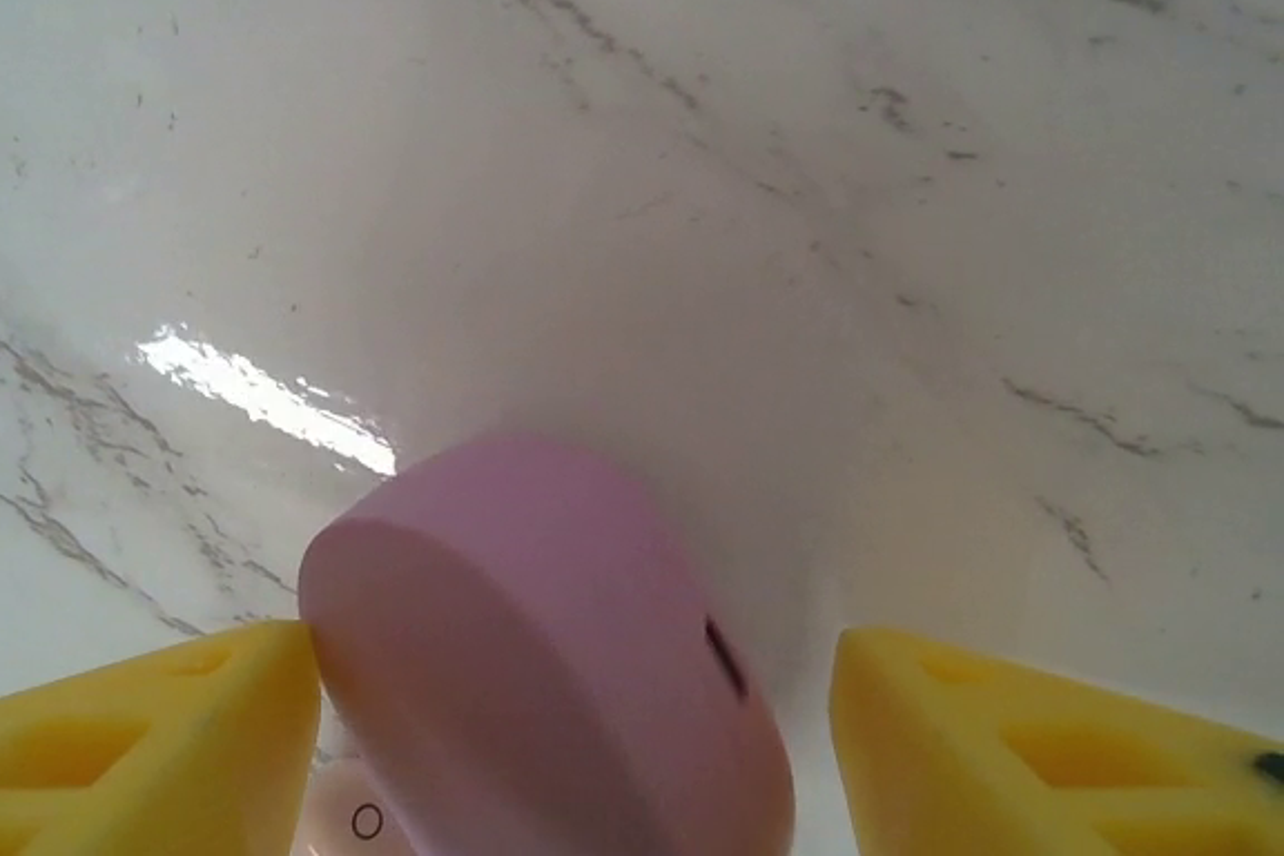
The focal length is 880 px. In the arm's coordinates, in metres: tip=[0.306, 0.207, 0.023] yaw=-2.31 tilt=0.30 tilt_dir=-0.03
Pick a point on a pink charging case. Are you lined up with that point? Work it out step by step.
Pink charging case: pixel (549, 678)
Spot straight below the gripper: (574, 662)
Error right in the image ≈ 0.000 m
Error up in the image ≈ 0.007 m
Image right, in the arm's axes = (cos(yaw), sin(yaw)) = (cos(-2.31), sin(-2.31)) = (-0.674, -0.739)
Image up, in the arm's axes = (-sin(yaw), cos(yaw)) = (0.739, -0.674)
Move = error right × image right + error up × image up = 0.000 × (-0.674, -0.739) + 0.007 × (0.739, -0.674) = (0.005, -0.005) m
Target = tip + move = (0.306, 0.207) + (0.005, -0.005) = (0.311, 0.202) m
Length of the move = √(0.005² + (-0.005)²) = 0.007 m
Lined up (within 0.02 m)? 0.007 < 0.02, so yes
